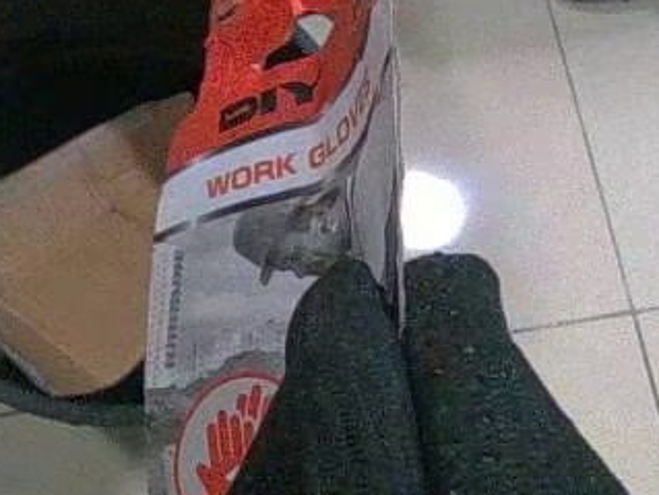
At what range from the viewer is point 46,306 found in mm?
471

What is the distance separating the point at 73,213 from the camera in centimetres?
50.9

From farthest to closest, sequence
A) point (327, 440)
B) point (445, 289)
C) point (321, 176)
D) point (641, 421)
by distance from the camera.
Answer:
point (641, 421)
point (321, 176)
point (445, 289)
point (327, 440)

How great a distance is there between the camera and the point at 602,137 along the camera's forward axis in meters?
0.82

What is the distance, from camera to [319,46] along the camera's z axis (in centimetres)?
14.8

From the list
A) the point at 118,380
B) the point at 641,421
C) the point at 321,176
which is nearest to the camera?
the point at 321,176

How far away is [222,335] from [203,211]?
0.075 feet

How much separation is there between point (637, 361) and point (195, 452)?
0.71m

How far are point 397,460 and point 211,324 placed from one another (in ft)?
0.26

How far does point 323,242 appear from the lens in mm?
129

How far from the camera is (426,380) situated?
0.07 meters

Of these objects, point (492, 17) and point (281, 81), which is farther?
point (492, 17)

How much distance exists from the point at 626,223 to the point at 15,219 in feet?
1.86

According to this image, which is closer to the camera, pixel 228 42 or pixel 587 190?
pixel 228 42

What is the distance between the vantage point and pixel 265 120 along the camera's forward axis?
14.5 centimetres

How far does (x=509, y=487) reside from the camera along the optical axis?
0.202ft

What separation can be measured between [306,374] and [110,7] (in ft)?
1.47

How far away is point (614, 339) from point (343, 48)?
0.70 metres

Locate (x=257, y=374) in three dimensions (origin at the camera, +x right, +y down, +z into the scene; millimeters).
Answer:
(-11, 20, 133)

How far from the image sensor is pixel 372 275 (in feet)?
0.32

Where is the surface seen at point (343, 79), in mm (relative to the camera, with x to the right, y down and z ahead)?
(2, -27, 133)

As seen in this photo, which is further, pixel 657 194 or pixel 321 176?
pixel 657 194

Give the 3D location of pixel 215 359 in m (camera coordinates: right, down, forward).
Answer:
(-0.019, 0.019, 0.138)
